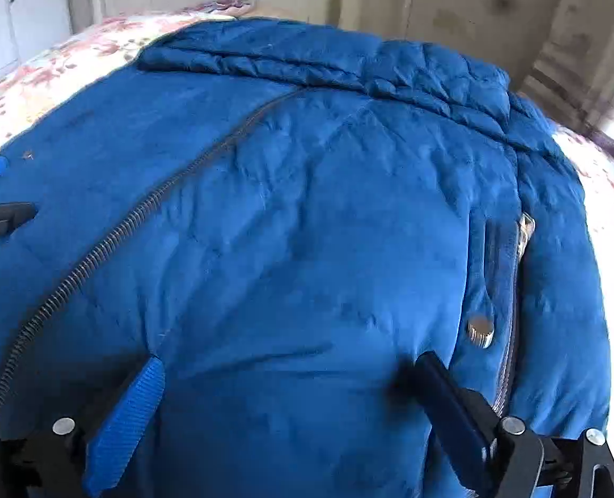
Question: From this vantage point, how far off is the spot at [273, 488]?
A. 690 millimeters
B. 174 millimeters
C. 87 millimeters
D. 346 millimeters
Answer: C

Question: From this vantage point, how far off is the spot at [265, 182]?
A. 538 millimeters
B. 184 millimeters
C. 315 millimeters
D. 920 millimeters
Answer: B

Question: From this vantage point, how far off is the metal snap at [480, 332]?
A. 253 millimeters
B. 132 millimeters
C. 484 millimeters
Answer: B

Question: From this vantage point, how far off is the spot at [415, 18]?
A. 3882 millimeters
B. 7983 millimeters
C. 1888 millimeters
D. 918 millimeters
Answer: D

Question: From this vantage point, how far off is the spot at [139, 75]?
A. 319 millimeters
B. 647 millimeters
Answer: A

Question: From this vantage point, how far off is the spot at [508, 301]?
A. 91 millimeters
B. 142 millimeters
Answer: B

